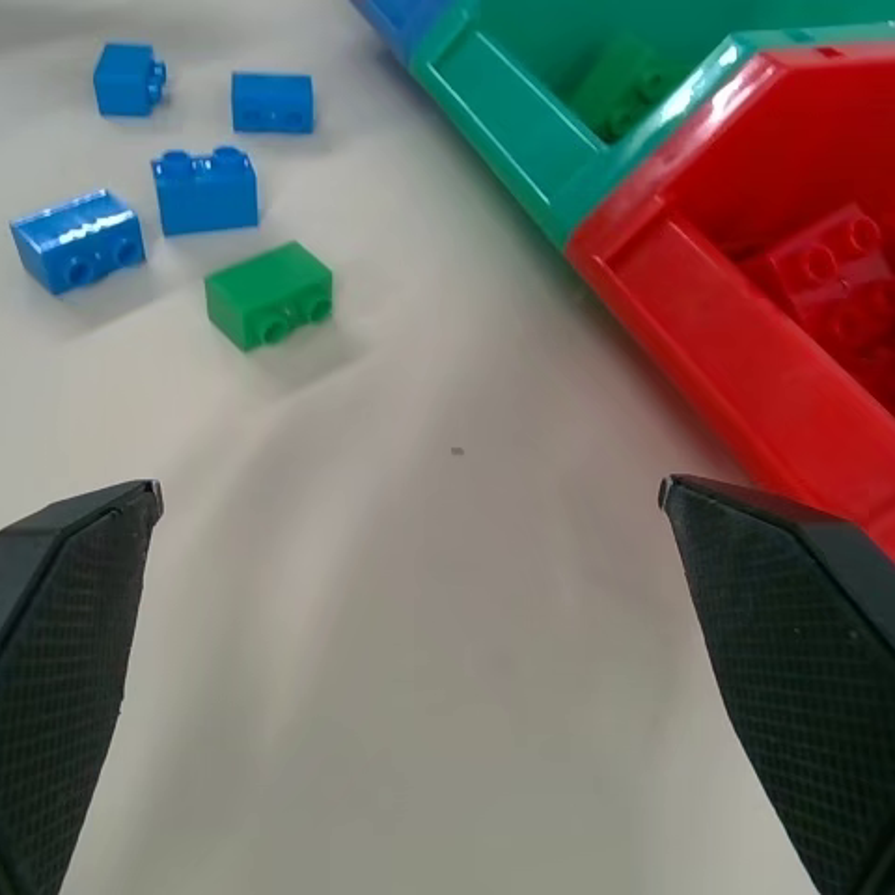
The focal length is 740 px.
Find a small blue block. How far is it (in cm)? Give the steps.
Pixel: (69, 243)
Opposite edges: (22, 263), (138, 221)
Size in the image = √((138 - 22)² + (263 - 221)²) = 123 px
Actual size ≈ 3.5 cm
Depth = focal length · actual size / size in the image = 740 · 3.5 / 123 = 21.1 cm
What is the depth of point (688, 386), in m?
0.179
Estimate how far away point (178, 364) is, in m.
0.201
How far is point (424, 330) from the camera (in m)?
0.218
